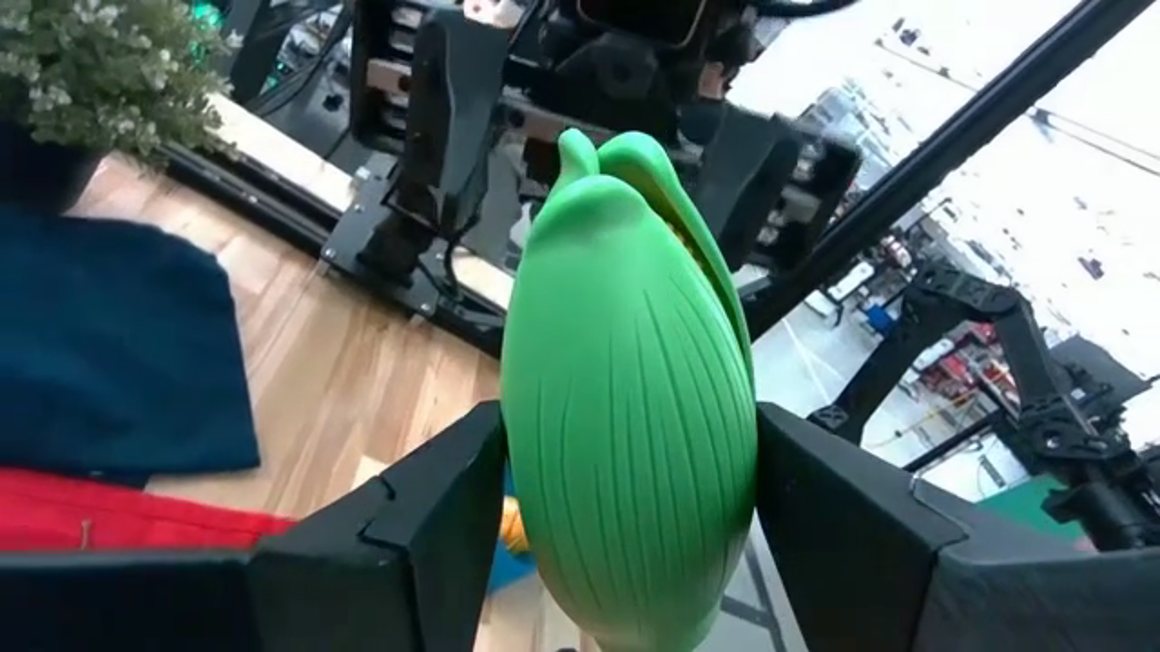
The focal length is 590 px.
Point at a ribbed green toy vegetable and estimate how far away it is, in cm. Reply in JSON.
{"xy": [626, 368], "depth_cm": 8.1}
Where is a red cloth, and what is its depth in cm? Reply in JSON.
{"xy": [62, 513], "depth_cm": 32.0}
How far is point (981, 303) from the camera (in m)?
0.65
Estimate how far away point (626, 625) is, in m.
0.09
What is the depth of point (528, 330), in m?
0.09
